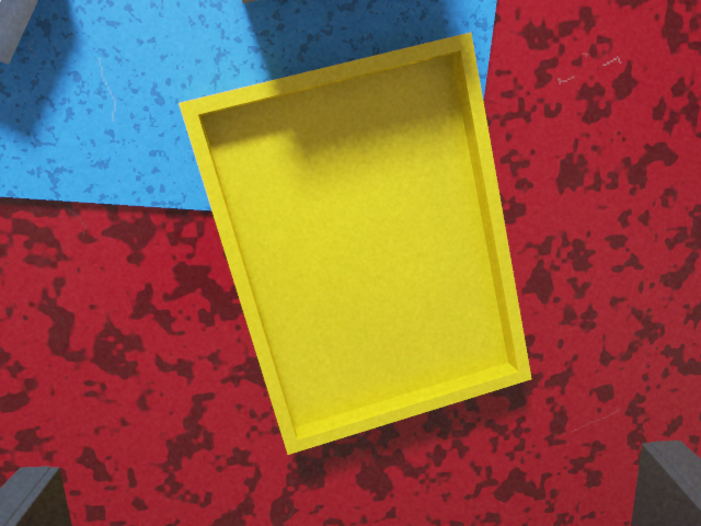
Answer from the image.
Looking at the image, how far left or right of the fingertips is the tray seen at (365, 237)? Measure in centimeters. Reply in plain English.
It comes to 0.6 centimeters to the right.
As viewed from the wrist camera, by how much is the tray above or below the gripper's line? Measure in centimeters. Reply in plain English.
Just 2.4 centimeters up.
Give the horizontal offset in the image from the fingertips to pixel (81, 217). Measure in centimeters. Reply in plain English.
8.2 centimeters to the left, roughly.
